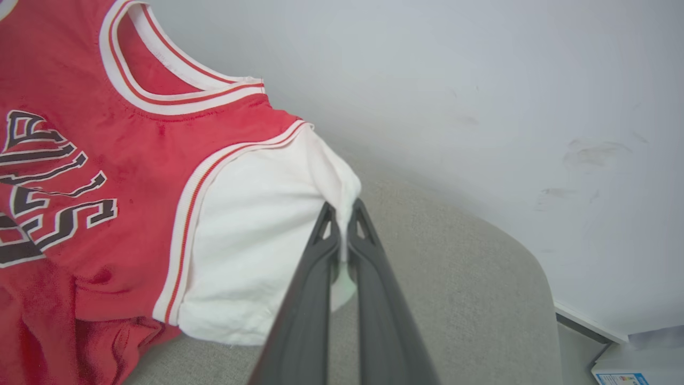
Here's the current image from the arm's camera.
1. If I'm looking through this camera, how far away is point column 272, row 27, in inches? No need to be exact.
18in
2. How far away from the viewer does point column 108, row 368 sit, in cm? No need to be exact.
17cm
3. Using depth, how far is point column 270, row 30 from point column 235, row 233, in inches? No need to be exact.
18in
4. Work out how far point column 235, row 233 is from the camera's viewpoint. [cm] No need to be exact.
13cm
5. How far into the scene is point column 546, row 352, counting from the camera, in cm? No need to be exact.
29cm
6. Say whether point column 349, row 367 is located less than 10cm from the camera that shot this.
No
